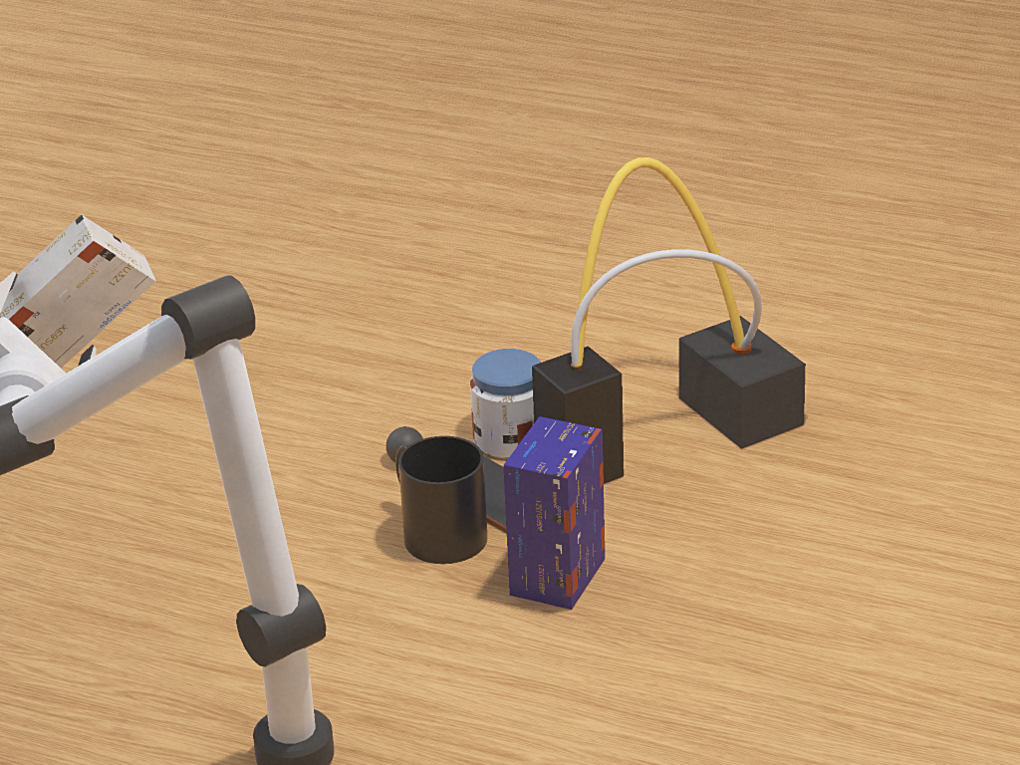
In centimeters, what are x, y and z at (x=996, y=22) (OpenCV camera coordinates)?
(69.6, -51.5, 377.2)

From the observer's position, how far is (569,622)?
8.668ft

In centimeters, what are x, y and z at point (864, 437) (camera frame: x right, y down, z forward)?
(38.9, 6.1, 289.8)

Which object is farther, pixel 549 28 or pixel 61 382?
pixel 549 28

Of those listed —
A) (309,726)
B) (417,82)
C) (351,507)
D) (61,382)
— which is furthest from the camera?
(417,82)

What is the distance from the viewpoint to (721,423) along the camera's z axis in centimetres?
290.6

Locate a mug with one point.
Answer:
(442, 499)

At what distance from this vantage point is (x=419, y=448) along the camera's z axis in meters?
2.747

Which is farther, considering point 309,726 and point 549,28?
point 549,28

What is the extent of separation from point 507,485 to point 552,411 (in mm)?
201

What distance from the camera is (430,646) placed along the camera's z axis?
103.02 inches

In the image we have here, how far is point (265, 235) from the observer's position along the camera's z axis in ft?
10.926

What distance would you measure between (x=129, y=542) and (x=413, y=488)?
1.059 ft

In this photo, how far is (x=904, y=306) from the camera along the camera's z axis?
3127 mm

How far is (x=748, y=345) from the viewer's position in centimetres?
289.3

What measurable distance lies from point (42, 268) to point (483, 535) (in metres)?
0.536

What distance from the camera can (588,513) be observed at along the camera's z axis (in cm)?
264.9

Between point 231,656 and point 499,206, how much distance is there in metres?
0.941
